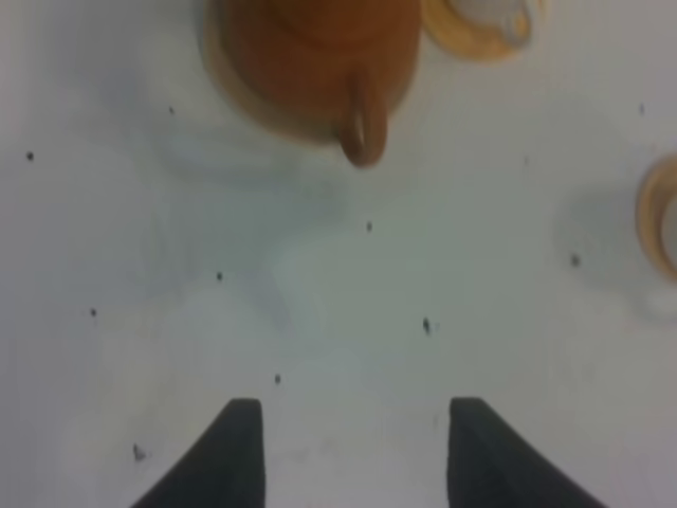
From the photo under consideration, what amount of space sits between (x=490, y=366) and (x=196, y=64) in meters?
0.22

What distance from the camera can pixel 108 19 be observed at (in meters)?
0.33

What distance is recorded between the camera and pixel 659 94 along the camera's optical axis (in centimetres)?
36.6

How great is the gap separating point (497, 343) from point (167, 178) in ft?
0.62

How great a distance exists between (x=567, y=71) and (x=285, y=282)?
19.5cm

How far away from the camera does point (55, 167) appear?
318mm

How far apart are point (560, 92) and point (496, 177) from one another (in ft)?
0.20

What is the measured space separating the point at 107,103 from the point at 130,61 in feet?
0.08

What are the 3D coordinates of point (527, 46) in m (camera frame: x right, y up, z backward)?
(0.105, 0.113, -0.357)

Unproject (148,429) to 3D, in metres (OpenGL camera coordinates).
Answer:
(-0.091, -0.086, -0.312)

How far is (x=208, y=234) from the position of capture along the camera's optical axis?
0.32 meters

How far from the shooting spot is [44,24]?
32.2 cm

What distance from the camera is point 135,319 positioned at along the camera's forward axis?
316 millimetres

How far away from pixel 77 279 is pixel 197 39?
0.14 m

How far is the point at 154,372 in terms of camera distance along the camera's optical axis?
0.32 meters

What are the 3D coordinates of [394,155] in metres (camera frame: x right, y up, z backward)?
(0.030, 0.051, -0.342)

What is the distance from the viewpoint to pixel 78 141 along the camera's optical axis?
0.32 m

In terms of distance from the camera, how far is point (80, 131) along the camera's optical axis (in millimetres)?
321
